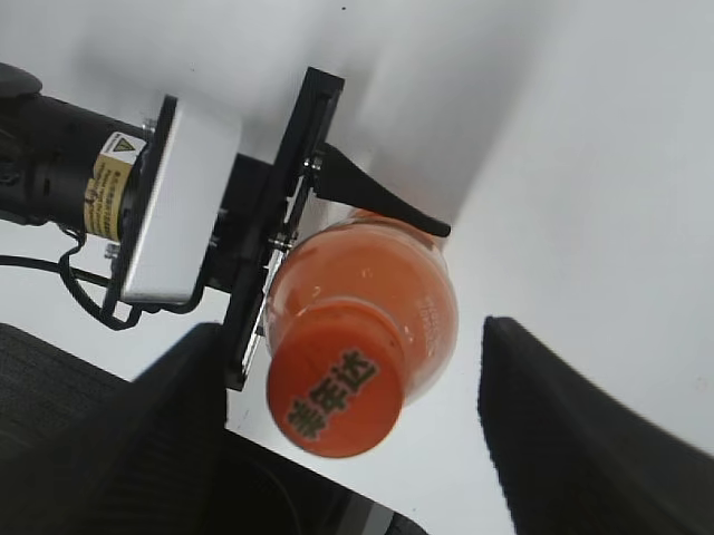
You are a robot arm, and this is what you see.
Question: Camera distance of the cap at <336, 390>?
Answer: 11.3 cm.

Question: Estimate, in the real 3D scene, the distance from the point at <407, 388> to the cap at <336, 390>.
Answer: 1.8 cm.

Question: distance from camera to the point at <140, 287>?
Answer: 18.3 cm.

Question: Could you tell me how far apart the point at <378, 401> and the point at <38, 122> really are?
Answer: 20.5 cm.

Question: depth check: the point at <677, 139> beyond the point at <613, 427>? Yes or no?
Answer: Yes.

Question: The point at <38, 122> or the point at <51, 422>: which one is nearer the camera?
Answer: The point at <38, 122>.

